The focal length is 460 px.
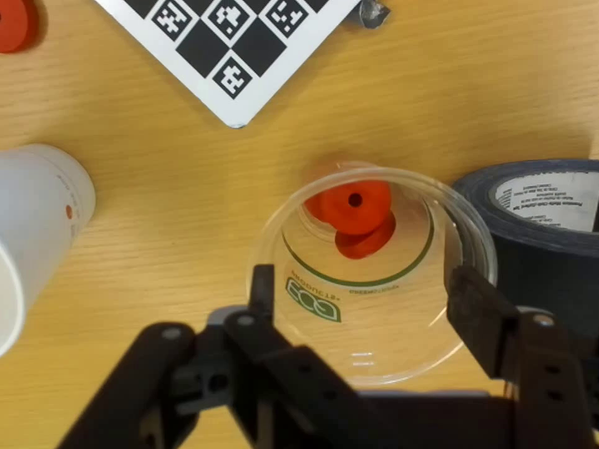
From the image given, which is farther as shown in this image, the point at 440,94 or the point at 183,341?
the point at 440,94

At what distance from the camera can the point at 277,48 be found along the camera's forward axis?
0.737 feet

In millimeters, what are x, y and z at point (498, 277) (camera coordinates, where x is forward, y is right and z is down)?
(190, 81, 22)

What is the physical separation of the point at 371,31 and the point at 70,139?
0.588 ft

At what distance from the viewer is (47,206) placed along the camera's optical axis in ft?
0.702

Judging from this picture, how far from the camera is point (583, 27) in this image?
0.789 ft

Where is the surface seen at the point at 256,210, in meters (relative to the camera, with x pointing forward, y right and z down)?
(0.280, -0.027, -0.009)

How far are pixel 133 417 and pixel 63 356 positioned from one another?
11.36 inches

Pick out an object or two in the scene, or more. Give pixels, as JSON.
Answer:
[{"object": "clear plastic cup", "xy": [375, 333]}]

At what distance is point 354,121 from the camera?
10.18 inches

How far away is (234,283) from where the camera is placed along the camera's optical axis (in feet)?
0.989

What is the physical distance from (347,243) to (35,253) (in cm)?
15.4

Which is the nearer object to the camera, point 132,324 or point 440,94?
point 440,94

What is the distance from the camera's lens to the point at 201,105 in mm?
254

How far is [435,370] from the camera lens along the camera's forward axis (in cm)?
33.0

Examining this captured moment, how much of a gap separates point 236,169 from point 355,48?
9.4 cm

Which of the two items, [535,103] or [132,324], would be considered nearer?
[535,103]

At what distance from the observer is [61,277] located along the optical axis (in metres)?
0.300
